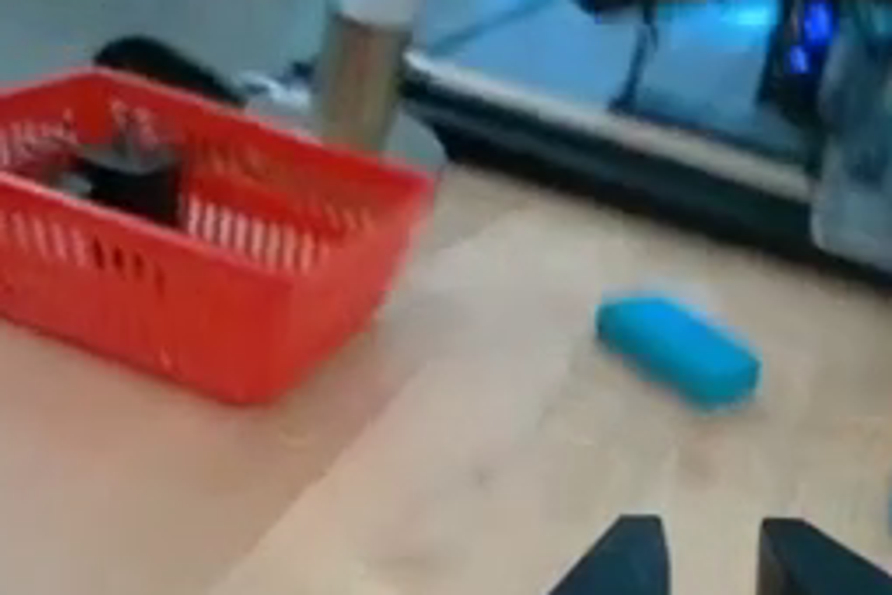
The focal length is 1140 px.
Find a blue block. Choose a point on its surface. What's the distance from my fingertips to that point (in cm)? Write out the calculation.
Where the fingertips would meet: pixel (708, 557), depth: about 11.0 cm
Blue block: pixel (690, 358), depth: about 43.3 cm
Ahead = object depth - fingertip depth = 43.3 - 11.0 = 32.3 cm
Right of the fingertips: about 2.3 cm
Down from the fingertips: about -1.9 cm
Distance = sqrt(ahead^2 + right^2 + down^2) = sqrt(32.3^2 + 2.3^2 + (-1.9)^2) = 32.4 cm
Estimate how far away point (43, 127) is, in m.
0.407
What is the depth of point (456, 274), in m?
0.482
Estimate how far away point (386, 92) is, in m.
0.525
